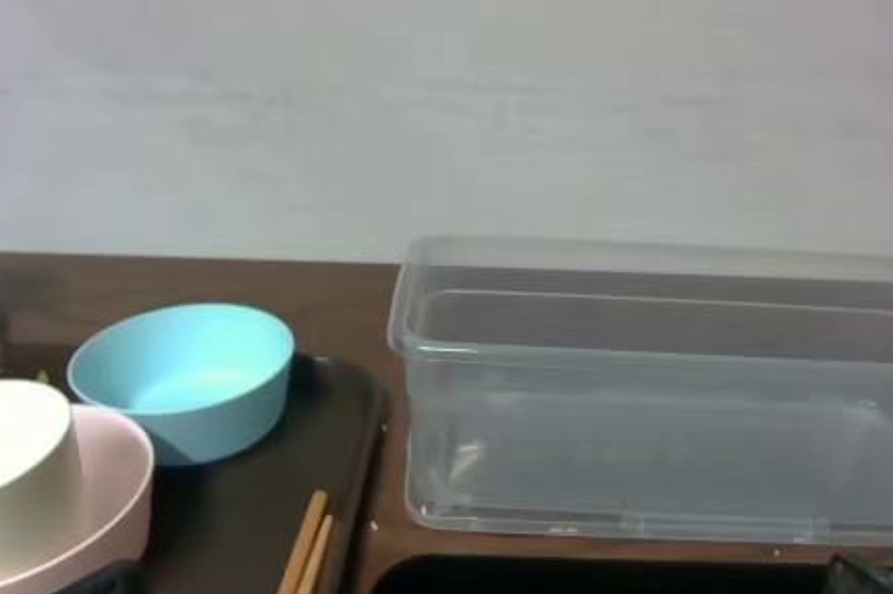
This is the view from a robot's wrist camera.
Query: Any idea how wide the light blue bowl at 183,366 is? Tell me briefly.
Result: 11.2 centimetres wide.
